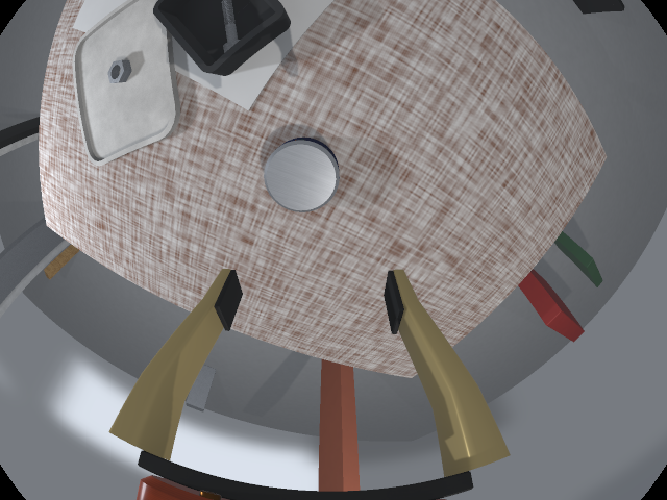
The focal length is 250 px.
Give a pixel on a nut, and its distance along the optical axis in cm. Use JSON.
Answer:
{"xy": [124, 72], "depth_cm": 17.7}

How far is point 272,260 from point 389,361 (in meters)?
0.363

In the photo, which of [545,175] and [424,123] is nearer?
[424,123]

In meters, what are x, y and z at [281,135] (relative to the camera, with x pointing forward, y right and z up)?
(0.265, -0.061, 0.134)

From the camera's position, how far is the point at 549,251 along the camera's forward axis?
143.2 cm

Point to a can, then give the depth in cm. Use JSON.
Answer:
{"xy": [301, 175], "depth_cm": 25.8}

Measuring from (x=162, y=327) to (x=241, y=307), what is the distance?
218.1cm

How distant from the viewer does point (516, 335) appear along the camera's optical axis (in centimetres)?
202.0

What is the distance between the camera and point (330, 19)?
188mm

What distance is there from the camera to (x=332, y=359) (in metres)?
0.509

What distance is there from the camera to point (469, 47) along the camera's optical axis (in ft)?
0.637

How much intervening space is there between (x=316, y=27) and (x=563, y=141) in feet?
1.289

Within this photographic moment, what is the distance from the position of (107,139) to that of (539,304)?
1772 millimetres

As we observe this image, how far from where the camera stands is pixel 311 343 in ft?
1.555

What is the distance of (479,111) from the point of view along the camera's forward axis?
0.787 ft

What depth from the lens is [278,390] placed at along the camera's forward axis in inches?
96.10

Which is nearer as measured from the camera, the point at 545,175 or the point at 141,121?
the point at 141,121

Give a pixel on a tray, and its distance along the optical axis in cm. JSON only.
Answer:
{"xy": [211, 32], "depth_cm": 18.1}

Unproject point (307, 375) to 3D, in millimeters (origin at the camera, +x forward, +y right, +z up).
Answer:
(2219, -253, -1243)

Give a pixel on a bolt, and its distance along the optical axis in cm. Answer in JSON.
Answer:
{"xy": [229, 24], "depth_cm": 16.8}

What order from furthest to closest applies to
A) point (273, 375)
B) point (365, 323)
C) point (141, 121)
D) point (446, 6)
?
point (273, 375) → point (365, 323) → point (141, 121) → point (446, 6)
